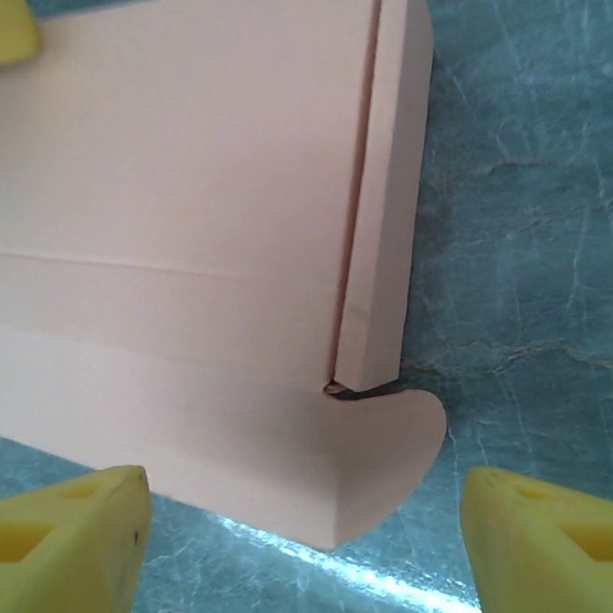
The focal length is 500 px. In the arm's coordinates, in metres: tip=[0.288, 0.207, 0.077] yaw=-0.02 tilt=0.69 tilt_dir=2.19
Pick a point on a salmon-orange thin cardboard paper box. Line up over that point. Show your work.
Salmon-orange thin cardboard paper box: at (184, 236)
Going straight down, the gripper lands at: (356, 459)
Offset right in the picture ≈ -0.044 m
Offset up in the picture ≈ 0.056 m
Picture right, in the arm's axes = (cos(yaw), sin(yaw)) = (cos(-0.02), sin(-0.02)) = (1.000, -0.020)
Picture up, in the arm's axes = (-sin(yaw), cos(yaw)) = (0.020, 1.000)
Move = offset right × picture right + offset up × picture up = -0.044 × (1.000, -0.020) + 0.056 × (0.020, 1.000) = (-0.043, 0.057) m
New position = tip + move = (0.288, 0.207) + (-0.043, 0.057) = (0.245, 0.264) m
Distance to move = √((-0.043)² + 0.057²) = 0.071 m
Lined up already (within 0.02 m)? 0.071 ≥ 0.02, so no
